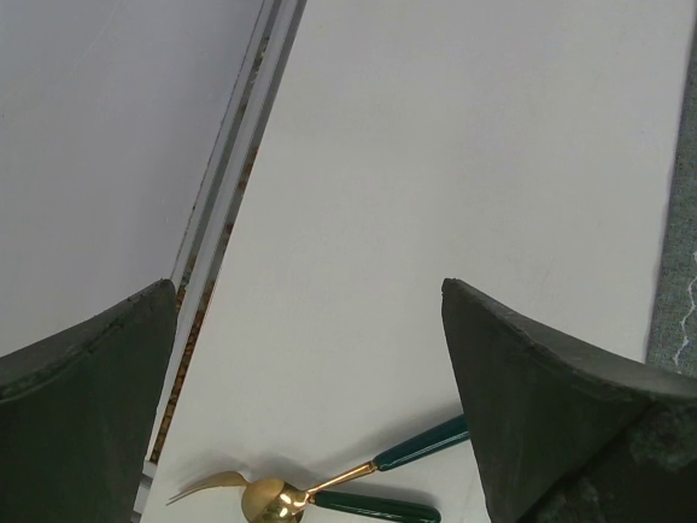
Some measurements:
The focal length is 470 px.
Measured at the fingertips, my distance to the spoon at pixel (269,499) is 247 millimeters.
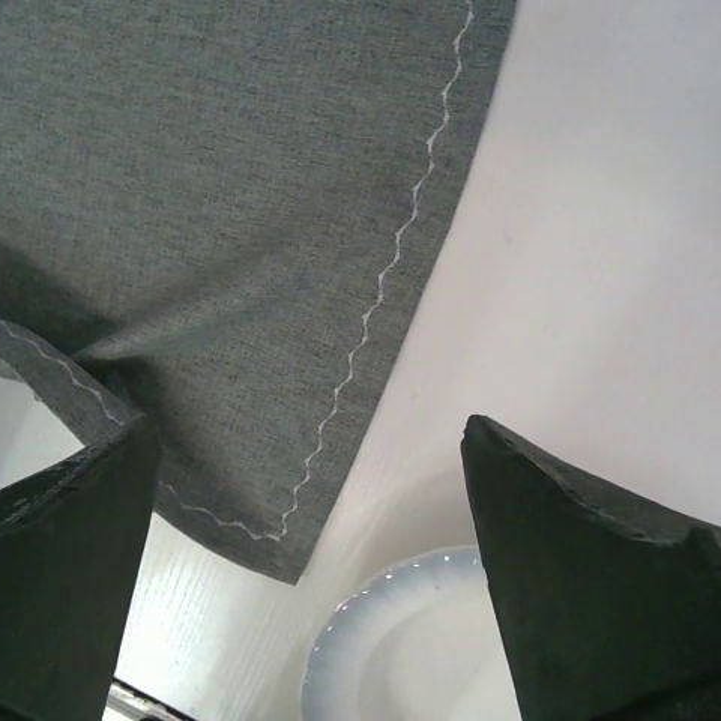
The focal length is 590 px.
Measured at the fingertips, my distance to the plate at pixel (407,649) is 247 millimeters.
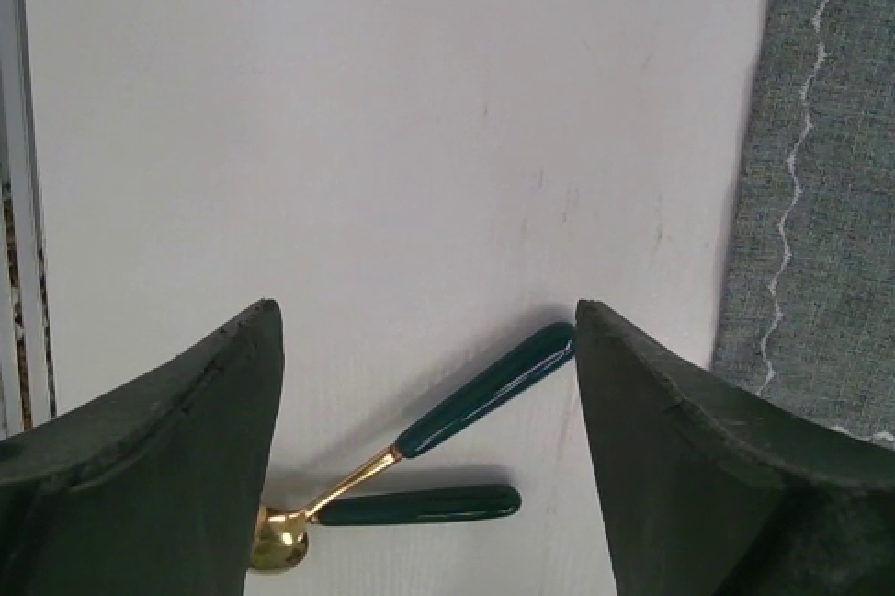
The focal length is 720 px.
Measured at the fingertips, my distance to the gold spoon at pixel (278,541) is 207 millimeters.
